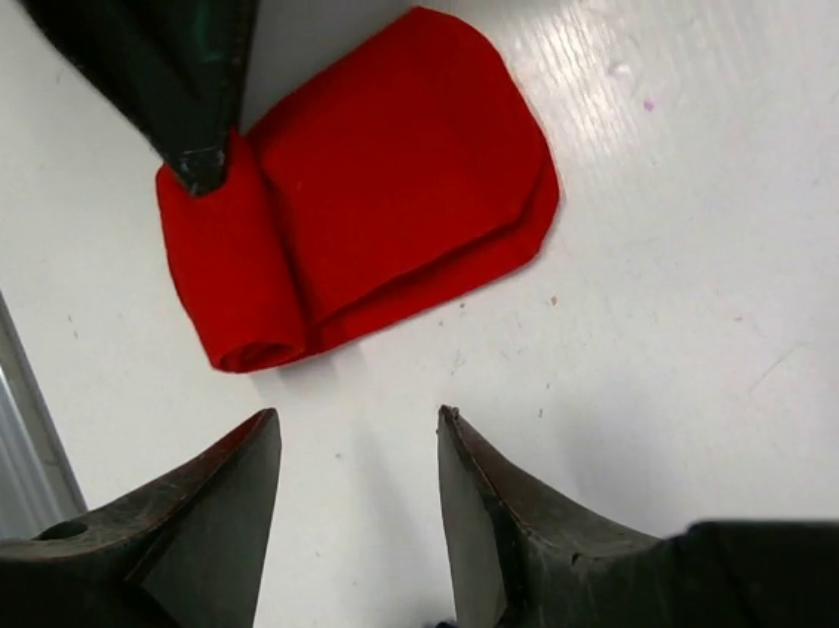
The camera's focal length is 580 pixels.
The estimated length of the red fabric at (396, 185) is 136 millimetres.
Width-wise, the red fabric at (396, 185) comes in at 91 millimetres.
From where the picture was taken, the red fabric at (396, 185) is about 202 millimetres away.
